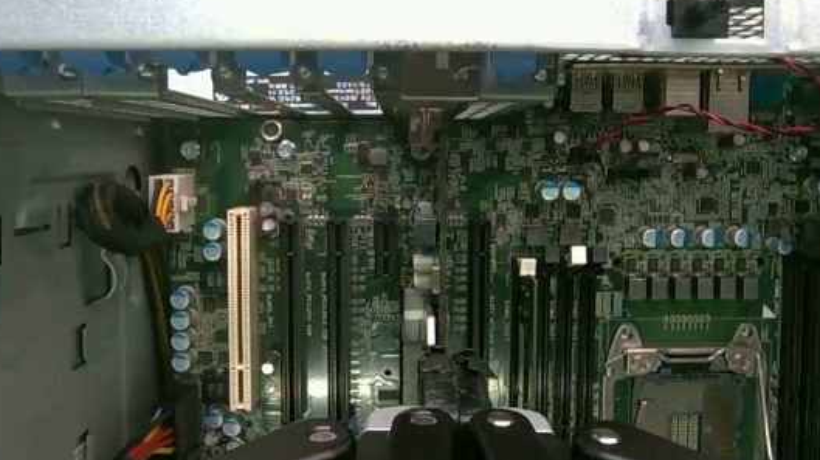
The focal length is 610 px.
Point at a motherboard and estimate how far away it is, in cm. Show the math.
Position in the image: (606, 259)
Opposite edges: (171, 254), (784, 277)
Apparent size = sqrt((784 - 171)^2 + (277 - 254)^2) = 613 px
Physical size: about 27.5 cm
Depth = focal length * physical size / apparent size = 610 * 27.5 / 613 = 27.4 cm
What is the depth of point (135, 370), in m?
0.25
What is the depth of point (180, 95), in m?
0.17
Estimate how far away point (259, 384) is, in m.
0.27
